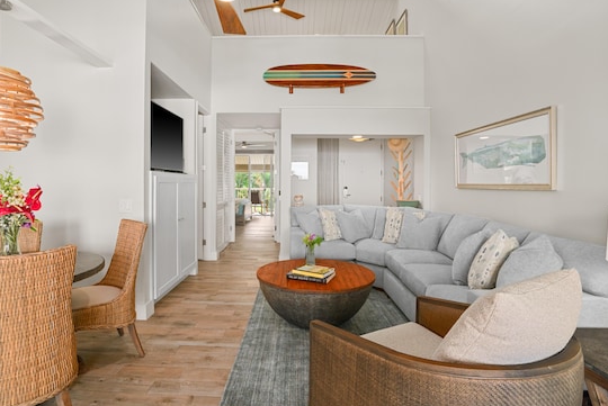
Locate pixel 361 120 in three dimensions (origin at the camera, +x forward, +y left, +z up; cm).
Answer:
(520, -92, 133)

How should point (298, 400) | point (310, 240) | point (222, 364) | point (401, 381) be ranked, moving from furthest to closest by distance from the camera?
1. point (310, 240)
2. point (222, 364)
3. point (298, 400)
4. point (401, 381)

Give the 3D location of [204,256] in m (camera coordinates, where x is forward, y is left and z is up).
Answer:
(5.35, 1.67, -0.89)

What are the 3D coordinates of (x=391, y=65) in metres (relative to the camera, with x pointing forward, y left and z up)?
(5.20, -1.40, 2.22)

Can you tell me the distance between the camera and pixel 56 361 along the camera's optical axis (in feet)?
4.78

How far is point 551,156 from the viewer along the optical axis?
2663 millimetres

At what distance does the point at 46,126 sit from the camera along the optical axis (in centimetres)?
291

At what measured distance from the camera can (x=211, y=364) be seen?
233 cm

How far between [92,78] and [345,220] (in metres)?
3.38

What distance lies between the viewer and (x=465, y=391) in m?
0.96

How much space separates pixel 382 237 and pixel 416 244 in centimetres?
62

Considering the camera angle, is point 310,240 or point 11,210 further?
point 310,240

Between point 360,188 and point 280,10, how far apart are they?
4.63 m

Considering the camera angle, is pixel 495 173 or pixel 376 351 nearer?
pixel 376 351

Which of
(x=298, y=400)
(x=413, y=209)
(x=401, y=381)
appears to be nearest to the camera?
(x=401, y=381)

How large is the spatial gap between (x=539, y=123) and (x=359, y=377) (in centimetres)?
272

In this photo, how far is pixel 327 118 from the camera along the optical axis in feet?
17.1

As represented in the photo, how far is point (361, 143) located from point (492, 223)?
4.88m

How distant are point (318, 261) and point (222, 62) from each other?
146 inches

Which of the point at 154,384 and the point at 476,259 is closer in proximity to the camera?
the point at 154,384

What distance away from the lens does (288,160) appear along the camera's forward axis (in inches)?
204

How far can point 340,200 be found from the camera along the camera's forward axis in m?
7.72

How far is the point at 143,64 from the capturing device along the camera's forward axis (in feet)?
9.59
